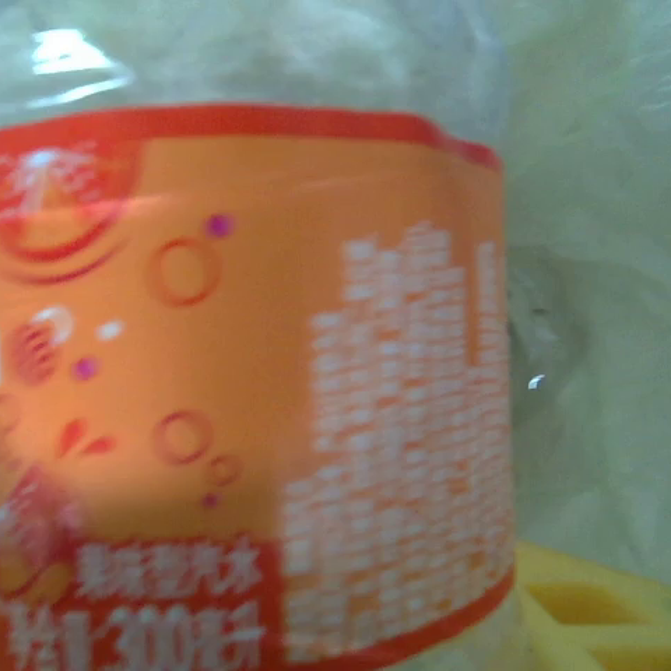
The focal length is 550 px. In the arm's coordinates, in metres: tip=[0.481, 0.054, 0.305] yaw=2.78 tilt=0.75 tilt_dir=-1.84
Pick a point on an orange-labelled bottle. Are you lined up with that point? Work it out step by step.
Orange-labelled bottle: pixel (220, 378)
Where the gripper would land if it went straight down: (265, 549)
Gap right in the picture ≈ 0.000 m
Gap up in the picture ≈ 0.018 m
Picture right, in the arm's axes = (cos(yaw), sin(yaw)) = (cos(2.78), sin(2.78)) = (-0.935, 0.354)
Picture up, in the arm's axes = (-sin(yaw), cos(yaw)) = (-0.354, -0.935)
Move = gap right × picture right + gap up × picture up = 0.000 × (-0.935, 0.354) + 0.018 × (-0.354, -0.935) = (-0.006, -0.017) m
Goal = tip + move = (0.481, 0.054) + (-0.006, -0.017) = (0.475, 0.037) m
Distance to move = √((-0.006)² + (-0.017)²) = 0.018 m
Lined up (within 0.02 m)? 0.018 < 0.02, so yes
